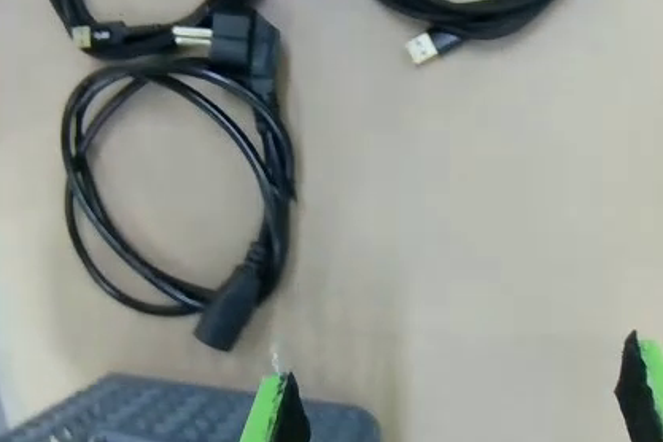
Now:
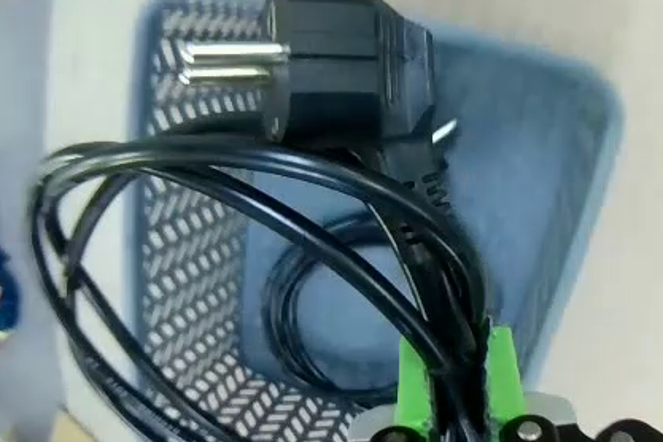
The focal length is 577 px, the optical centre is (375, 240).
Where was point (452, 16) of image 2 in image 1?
[238, 371]
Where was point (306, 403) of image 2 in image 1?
out of view
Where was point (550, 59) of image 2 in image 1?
[335, 404]
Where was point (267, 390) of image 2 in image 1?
out of view
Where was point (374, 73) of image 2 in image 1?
moved
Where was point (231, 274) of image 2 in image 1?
out of view
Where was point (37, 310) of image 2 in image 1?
out of view
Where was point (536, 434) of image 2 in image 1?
on the gripper
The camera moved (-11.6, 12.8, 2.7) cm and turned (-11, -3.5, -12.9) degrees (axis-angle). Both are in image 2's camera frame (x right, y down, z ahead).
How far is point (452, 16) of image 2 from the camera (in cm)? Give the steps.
Same point in image 1: (238, 371)
Lens distortion: too large to triangulate
Depth ≈ 32.3 cm
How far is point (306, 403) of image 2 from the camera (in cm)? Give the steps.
Same point in image 1: out of view, so can't triangulate
Depth ≈ 43.3 cm
